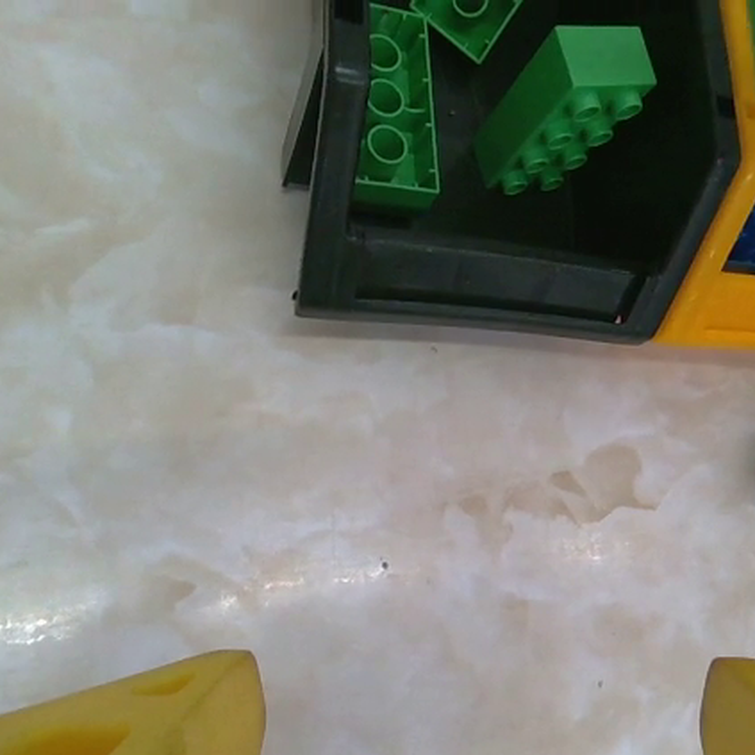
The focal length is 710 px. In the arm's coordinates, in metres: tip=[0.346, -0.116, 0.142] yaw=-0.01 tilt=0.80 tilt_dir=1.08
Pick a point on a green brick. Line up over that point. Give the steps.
Green brick: at (395, 177)
Going straight down, the gripper lands at: (296, 639)
Gap right in the picture ≈ 0.017 m
Gap up in the picture ≈ 0.143 m
Picture right, in the arm's axes = (cos(yaw), sin(yaw)) = (cos(-0.01), sin(-0.01)) = (1.000, -0.010)
Picture up, in the arm's axes = (-sin(yaw), cos(yaw)) = (0.010, 1.000)
Move = gap right * picture right + gap up * picture up = 0.017 * (1.000, -0.010) + 0.143 * (0.010, 1.000) = (0.018, 0.143) m
Goal = tip + move = (0.346, -0.116) + (0.018, 0.143) = (0.364, 0.027) m
Length of the move = sqrt(0.018^2 + 0.143^2) = 0.144 m
Lined up before moving (within 0.02 m)? 0.144 >= 0.02, so no
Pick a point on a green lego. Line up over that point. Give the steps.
Green lego: at (589, 75)
Going straight down, the gripper lands at: (296, 639)
Gap right in the picture ≈ 0.059 m
Gap up in the picture ≈ 0.160 m
Picture right, in the arm's axes = (cos(yaw), sin(yaw)) = (cos(-0.01), sin(-0.01)) = (1.000, -0.010)
Picture up, in the arm's axes = (-sin(yaw), cos(yaw)) = (0.010, 1.000)
Move = gap right * picture right + gap up * picture up = 0.059 * (1.000, -0.010) + 0.160 * (0.010, 1.000) = (0.061, 0.159) m
Goal = tip + move = (0.346, -0.116) + (0.061, 0.159) = (0.407, 0.043) m
Length of the move = sqrt(0.061^2 + 0.159^2) = 0.170 m
Lined up before moving (within 0.02 m)? 0.170 >= 0.02, so no
